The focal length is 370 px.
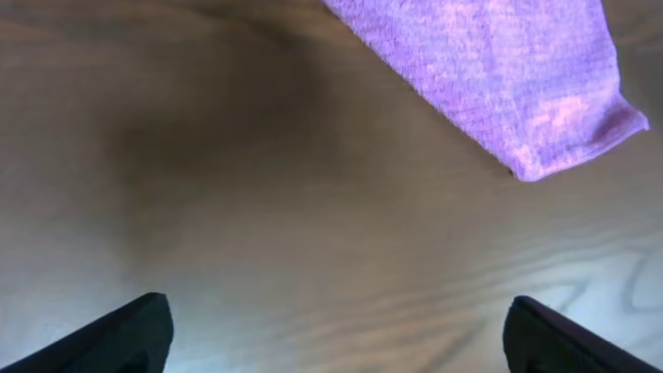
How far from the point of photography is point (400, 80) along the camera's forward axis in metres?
0.224

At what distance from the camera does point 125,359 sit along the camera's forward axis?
78mm

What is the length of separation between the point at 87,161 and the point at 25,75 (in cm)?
4.1

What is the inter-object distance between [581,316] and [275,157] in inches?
10.45

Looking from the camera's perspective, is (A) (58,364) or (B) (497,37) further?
(B) (497,37)

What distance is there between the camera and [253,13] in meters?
0.189

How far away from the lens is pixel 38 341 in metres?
0.148

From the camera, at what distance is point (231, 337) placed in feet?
0.585

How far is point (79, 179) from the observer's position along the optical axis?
0.156m

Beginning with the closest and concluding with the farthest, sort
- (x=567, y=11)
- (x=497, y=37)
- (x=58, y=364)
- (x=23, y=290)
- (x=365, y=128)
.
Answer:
(x=58, y=364) < (x=23, y=290) < (x=365, y=128) < (x=497, y=37) < (x=567, y=11)

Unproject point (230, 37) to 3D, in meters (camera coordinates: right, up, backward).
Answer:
(-0.050, 0.075, -0.184)

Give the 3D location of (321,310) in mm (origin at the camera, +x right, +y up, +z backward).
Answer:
(-5, -66, -197)

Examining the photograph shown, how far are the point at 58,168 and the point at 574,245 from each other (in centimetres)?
33.2

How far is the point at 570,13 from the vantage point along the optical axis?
0.286 meters

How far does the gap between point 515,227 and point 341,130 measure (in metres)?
0.146

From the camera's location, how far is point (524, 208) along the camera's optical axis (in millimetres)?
262

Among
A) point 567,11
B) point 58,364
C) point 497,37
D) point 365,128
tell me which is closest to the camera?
point 58,364

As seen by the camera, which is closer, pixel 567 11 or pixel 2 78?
pixel 2 78

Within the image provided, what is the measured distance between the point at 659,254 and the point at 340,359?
317 mm

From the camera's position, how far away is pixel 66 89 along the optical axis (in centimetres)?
15.5

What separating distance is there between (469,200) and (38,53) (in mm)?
239

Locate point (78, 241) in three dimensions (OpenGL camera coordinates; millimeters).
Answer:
(-106, -23, -155)

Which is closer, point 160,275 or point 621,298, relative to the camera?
point 160,275
